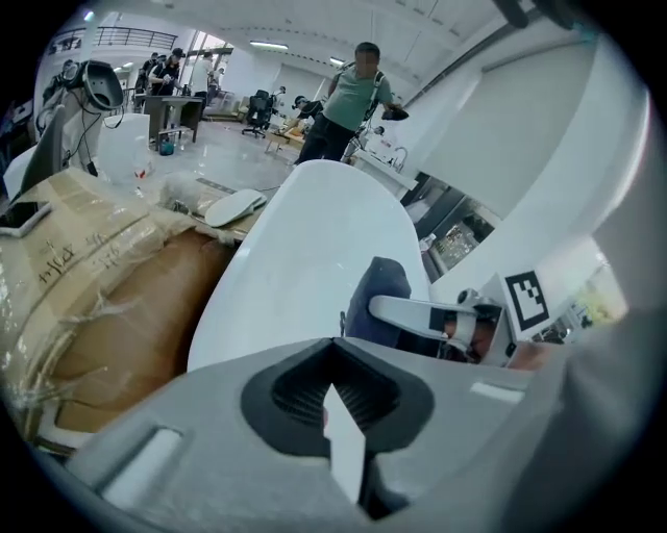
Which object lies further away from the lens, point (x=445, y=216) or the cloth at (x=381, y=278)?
The farther one is point (x=445, y=216).
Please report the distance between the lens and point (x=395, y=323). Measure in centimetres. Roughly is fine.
Depth: 14 centimetres.
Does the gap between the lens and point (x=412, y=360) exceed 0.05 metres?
Yes
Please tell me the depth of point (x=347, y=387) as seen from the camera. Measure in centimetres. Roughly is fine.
Its depth is about 9 centimetres.
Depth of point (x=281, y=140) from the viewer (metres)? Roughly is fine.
Its depth is about 2.22 metres.
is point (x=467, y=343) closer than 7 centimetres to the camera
No
